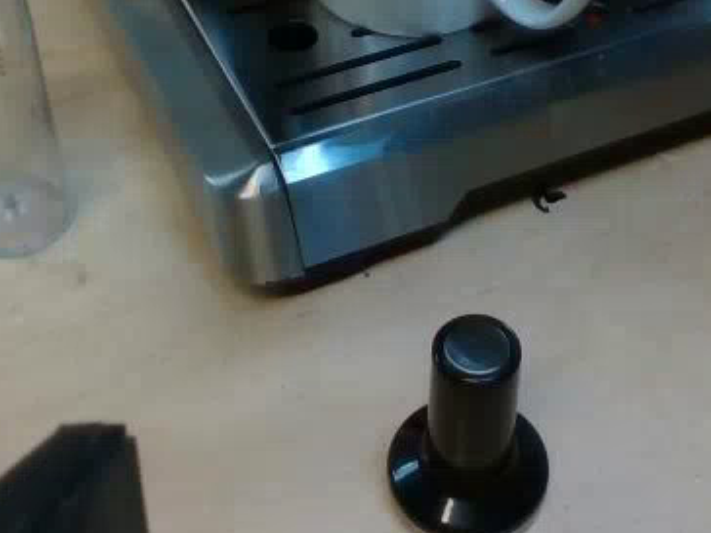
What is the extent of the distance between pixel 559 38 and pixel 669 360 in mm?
124

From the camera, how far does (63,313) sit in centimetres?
41.7

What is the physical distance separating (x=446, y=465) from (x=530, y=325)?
0.082m

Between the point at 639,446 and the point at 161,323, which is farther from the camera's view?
the point at 161,323

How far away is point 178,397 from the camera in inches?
15.47

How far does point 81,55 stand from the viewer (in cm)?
51.4

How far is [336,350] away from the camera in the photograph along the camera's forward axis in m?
0.405

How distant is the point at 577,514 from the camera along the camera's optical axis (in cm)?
36.0

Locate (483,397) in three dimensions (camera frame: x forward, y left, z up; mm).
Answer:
(316, -34, -35)

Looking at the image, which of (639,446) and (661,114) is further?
(661,114)

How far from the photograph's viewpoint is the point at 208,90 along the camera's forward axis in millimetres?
417

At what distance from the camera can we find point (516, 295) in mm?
419

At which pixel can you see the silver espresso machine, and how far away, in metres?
(217,172), 0.392 metres

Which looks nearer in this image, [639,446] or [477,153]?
[639,446]

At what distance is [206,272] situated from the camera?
1.408ft

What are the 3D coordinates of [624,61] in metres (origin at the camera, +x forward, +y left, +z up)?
(0.425, -0.098, 0.075)

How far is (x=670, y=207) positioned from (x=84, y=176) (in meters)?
0.225

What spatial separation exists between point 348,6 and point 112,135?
0.374 ft
